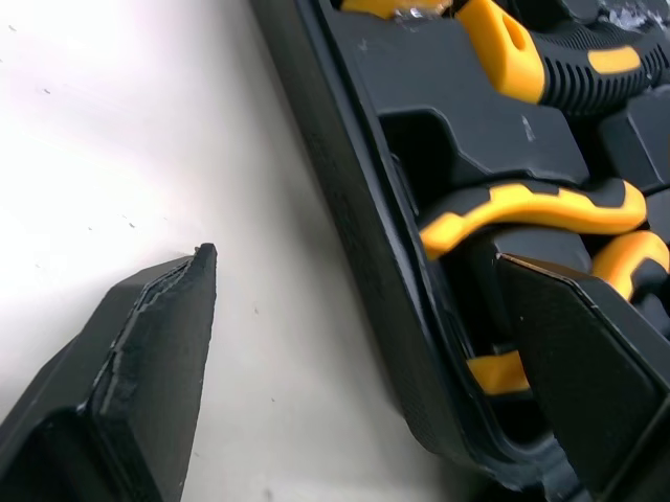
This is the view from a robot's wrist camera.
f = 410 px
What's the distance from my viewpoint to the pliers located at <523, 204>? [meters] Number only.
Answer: 0.113
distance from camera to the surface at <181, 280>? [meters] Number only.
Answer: 0.077
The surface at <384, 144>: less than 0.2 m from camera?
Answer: yes
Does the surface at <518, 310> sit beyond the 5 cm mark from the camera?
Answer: yes
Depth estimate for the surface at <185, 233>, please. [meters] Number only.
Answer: 0.103
